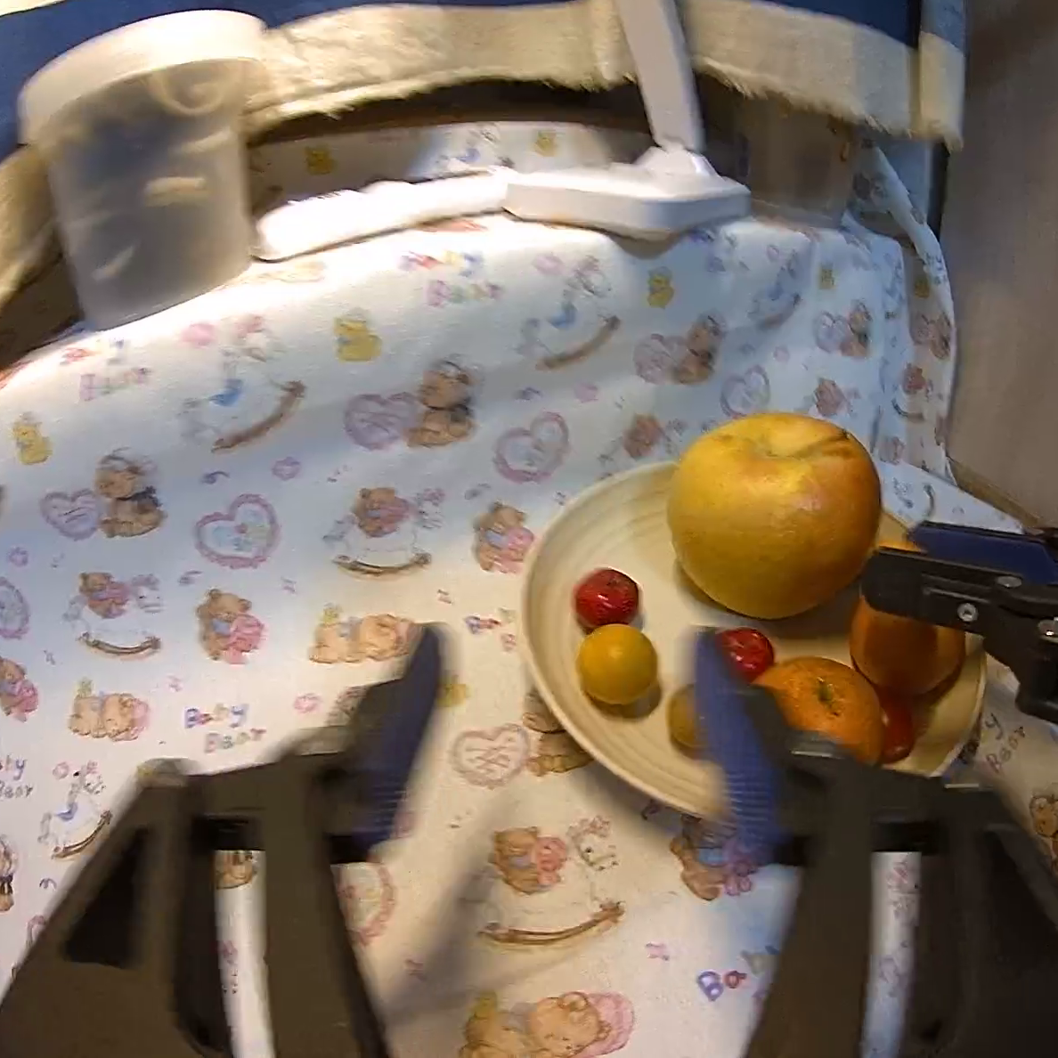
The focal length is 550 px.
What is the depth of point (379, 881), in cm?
13.3
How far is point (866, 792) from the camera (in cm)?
6.0
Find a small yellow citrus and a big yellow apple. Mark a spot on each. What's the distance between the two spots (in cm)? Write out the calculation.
Small yellow citrus: pixel (617, 662), depth ≈ 17.8 cm
Big yellow apple: pixel (776, 500), depth ≈ 17.7 cm
Difference in the image plane ≈ 7.7 cm
Depth difference = 17.8 - 17.7 = 0.1 cm
Straight-line distance = √(difference in the image plane² + depth difference²) = √(7.7² + 0.1²) = 7.7 cm
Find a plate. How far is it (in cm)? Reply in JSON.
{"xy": [612, 524], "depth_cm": 25.5}
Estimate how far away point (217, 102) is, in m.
0.13
